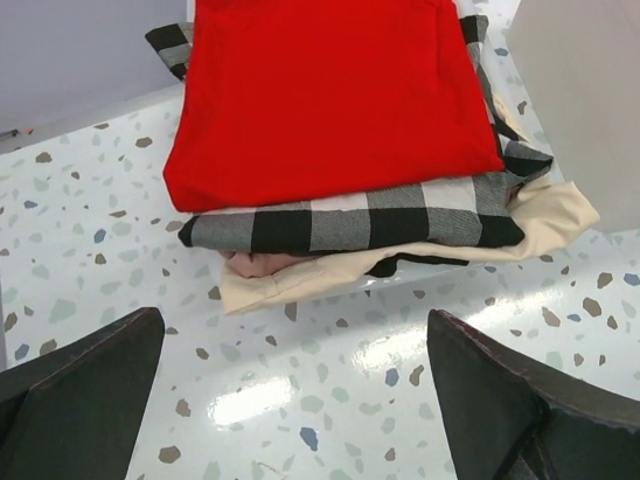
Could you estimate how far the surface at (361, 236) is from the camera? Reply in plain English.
The range from the camera to the surface at (361, 236) is 30.9cm.
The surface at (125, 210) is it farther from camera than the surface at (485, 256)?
yep
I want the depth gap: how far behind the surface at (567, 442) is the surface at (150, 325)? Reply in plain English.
Measured from the camera, the surface at (150, 325) sits behind the surface at (567, 442) by 6.8cm.
